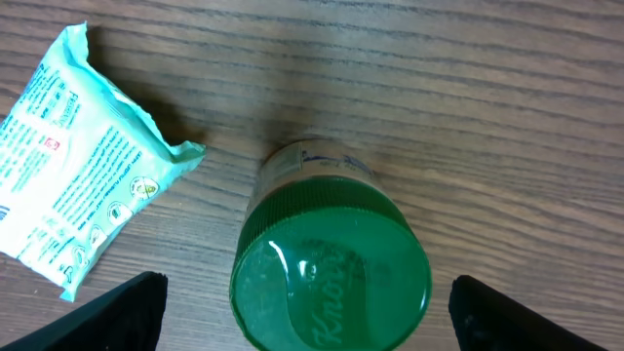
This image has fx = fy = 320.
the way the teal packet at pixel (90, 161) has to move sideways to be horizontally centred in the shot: right.
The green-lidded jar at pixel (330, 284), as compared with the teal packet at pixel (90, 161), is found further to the right in the image.
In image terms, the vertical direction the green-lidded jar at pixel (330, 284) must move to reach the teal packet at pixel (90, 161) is up.
